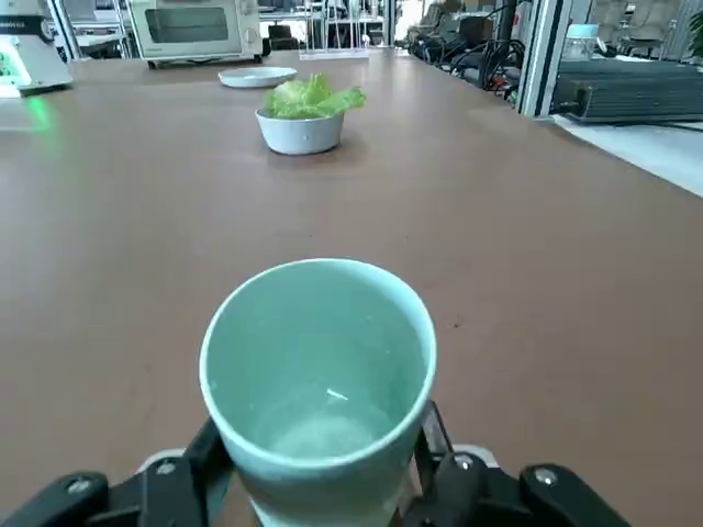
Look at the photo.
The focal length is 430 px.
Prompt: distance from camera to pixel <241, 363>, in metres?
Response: I'd say 0.143 metres.

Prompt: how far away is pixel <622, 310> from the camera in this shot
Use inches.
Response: Maybe 10.8 inches.

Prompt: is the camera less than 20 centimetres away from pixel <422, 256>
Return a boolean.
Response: False

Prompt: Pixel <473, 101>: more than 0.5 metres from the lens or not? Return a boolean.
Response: True

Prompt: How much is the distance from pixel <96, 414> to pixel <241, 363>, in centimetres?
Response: The distance is about 12.2 centimetres.

